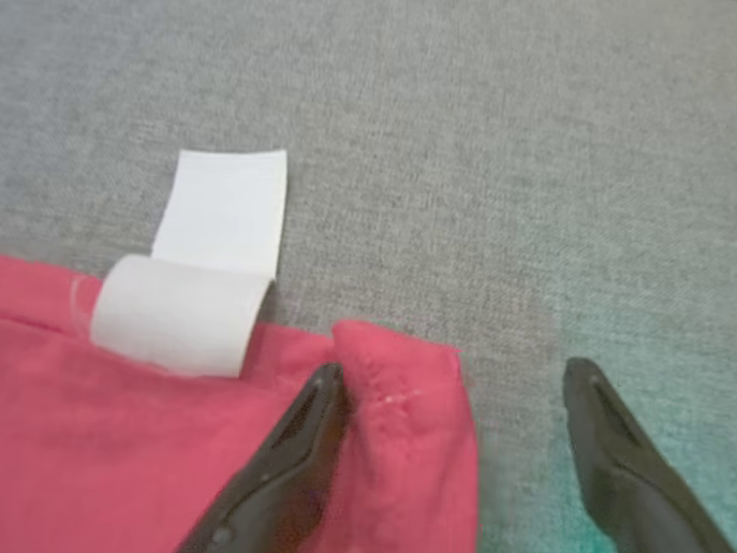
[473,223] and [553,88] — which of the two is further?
[553,88]

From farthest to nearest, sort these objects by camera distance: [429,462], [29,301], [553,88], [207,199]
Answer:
[553,88], [207,199], [29,301], [429,462]

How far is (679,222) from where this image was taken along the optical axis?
127 millimetres

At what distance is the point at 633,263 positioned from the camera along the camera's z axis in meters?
0.120

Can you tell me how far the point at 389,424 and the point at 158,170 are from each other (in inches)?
3.34

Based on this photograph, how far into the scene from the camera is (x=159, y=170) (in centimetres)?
13.4

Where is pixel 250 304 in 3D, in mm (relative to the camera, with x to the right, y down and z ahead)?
(-21, 5, 102)

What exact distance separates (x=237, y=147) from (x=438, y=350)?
7.6cm

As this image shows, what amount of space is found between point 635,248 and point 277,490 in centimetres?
9.9

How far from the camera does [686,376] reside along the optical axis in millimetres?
104

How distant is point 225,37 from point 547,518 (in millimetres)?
153

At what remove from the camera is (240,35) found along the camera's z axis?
0.166m

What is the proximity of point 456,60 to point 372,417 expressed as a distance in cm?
11.7

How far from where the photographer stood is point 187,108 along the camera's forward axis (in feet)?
0.480

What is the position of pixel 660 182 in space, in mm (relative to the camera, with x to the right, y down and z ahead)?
(78, -26, 135)

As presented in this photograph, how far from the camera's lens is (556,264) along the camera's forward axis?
120 mm

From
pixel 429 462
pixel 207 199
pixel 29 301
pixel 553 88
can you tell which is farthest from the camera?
pixel 553 88

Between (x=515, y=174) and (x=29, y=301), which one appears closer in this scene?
(x=29, y=301)

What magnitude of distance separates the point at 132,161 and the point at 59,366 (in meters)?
0.055

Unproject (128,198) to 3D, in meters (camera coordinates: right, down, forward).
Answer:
(-0.053, -0.017, 0.129)

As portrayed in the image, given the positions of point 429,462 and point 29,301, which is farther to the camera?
point 29,301

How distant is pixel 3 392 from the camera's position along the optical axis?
99 mm

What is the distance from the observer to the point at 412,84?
155 mm
